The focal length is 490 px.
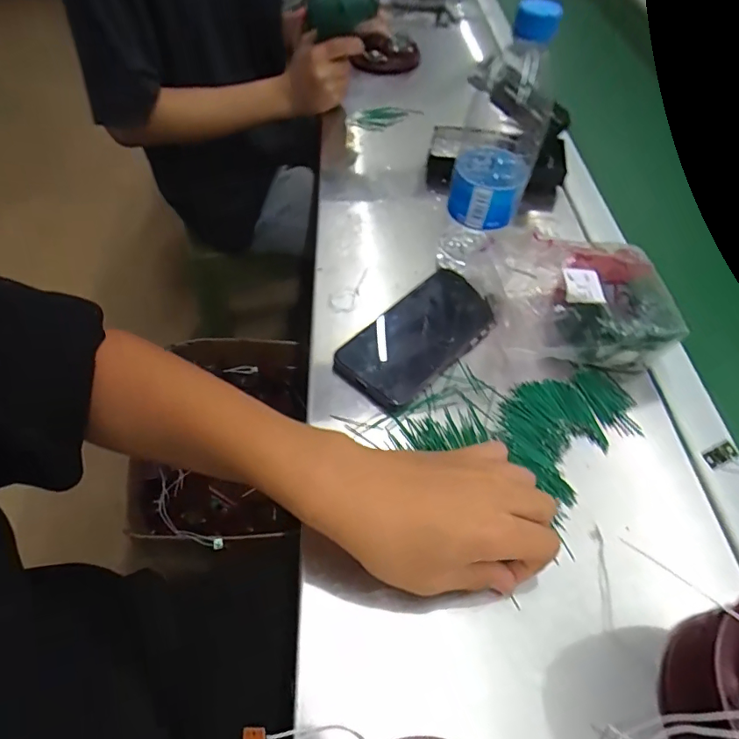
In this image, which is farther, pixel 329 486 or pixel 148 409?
pixel 148 409

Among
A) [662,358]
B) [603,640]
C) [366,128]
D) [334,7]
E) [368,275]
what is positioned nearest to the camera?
[603,640]

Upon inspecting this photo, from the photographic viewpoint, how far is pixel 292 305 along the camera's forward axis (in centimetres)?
149.0

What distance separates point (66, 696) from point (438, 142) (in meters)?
0.652

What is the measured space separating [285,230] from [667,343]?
2.004ft

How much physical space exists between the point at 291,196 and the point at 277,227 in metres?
0.061

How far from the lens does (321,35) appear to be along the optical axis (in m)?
0.631

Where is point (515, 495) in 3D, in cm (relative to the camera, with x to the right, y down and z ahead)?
(8.6, 7.4, 29.0)

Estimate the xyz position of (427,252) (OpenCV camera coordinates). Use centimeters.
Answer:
(5.8, -11.8, 49.4)

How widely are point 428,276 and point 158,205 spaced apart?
82.1cm

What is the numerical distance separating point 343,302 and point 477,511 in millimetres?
261

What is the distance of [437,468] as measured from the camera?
0.946 feet

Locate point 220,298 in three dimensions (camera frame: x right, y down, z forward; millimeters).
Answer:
(-423, -201, 1365)

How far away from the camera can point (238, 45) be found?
706 millimetres

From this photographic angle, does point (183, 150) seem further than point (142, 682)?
Yes

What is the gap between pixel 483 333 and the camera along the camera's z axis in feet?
1.461

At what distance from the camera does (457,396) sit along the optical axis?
16.18 inches

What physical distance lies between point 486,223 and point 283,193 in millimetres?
468

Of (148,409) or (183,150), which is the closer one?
(148,409)

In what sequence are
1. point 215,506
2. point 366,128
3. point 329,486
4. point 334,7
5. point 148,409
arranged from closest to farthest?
point 329,486 < point 148,409 < point 334,7 < point 366,128 < point 215,506

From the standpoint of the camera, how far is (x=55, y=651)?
0.928ft

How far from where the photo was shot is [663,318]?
1.335 feet

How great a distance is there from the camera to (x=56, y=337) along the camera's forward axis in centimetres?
31.6
